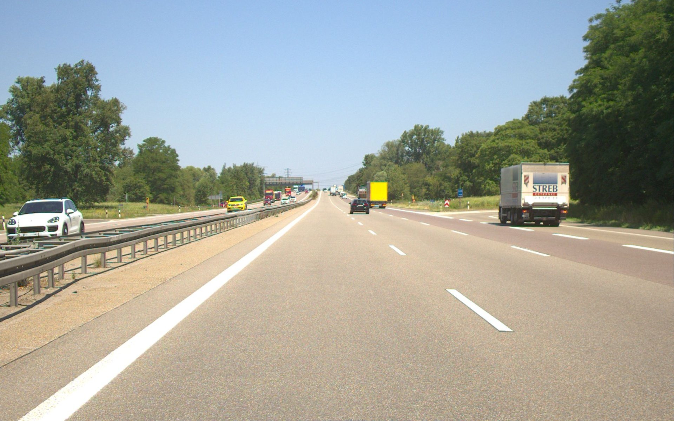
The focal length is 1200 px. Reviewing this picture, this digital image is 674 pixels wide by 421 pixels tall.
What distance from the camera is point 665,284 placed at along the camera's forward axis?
21.1m

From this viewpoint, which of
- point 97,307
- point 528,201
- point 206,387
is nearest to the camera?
point 206,387

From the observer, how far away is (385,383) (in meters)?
9.83

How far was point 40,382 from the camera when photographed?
979 centimetres

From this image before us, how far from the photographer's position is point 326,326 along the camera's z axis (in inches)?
557

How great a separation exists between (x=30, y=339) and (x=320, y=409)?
16.2 feet

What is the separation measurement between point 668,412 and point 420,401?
1793mm

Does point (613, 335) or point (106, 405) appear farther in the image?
point (613, 335)

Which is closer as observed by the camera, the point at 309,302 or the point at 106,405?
the point at 106,405

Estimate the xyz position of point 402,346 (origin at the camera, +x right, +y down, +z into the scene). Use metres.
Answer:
(0.69, 1.43, 12.34)

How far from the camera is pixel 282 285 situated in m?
20.5

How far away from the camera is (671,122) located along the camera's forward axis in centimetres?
7384

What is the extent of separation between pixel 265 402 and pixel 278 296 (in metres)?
9.26

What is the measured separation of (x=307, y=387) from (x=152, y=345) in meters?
3.37

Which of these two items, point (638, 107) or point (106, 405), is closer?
point (106, 405)

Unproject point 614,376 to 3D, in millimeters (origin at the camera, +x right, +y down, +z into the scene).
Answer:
(2408, 1458, 10344)

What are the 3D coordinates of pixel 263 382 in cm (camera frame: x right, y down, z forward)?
(-59, 144, 988)

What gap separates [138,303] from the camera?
1702cm

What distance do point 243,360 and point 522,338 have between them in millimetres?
3383

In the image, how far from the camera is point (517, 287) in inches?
803

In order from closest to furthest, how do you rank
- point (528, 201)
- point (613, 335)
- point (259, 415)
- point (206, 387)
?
1. point (259, 415)
2. point (206, 387)
3. point (613, 335)
4. point (528, 201)

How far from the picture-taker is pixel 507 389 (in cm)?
960

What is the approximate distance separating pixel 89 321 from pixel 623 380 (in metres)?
6.96
